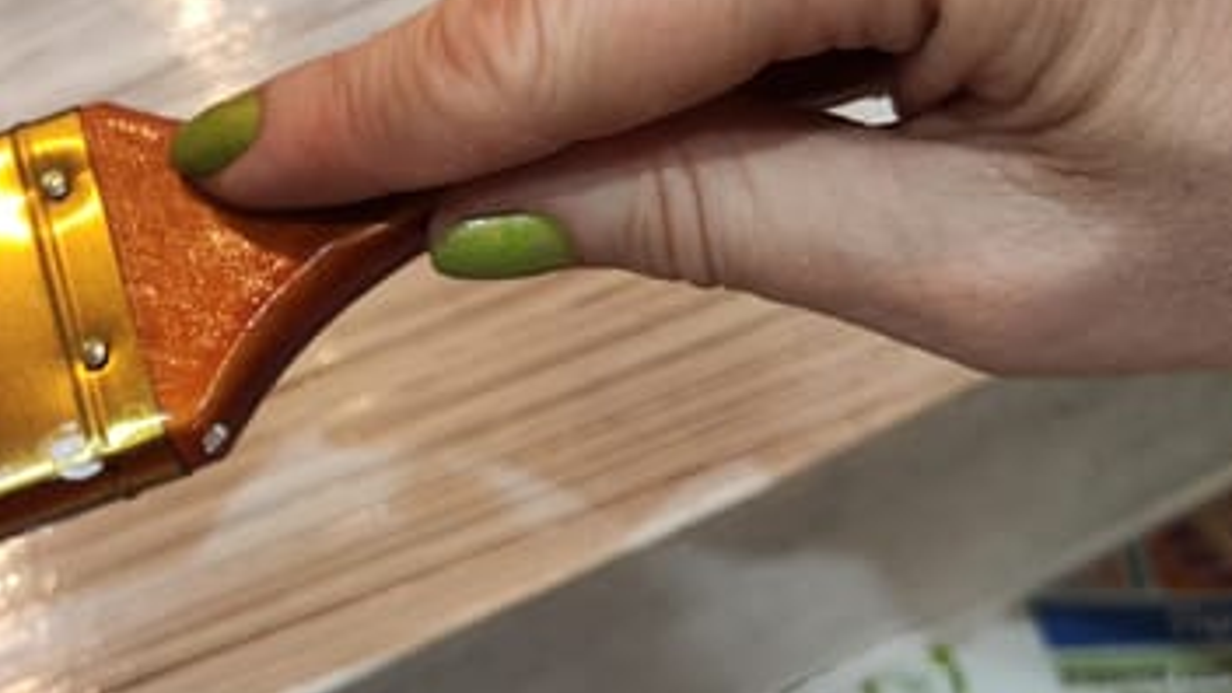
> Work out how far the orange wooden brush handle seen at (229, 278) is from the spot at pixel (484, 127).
They're about 4.2cm apart.
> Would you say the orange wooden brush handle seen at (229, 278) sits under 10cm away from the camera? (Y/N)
N
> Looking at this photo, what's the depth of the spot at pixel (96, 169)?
Looks like 29.1cm.
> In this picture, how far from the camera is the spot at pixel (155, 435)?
I'd estimate 27.5cm.
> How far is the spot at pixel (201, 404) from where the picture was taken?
Maybe 27.8cm.
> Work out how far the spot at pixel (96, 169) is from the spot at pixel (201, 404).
I get 3.4cm.
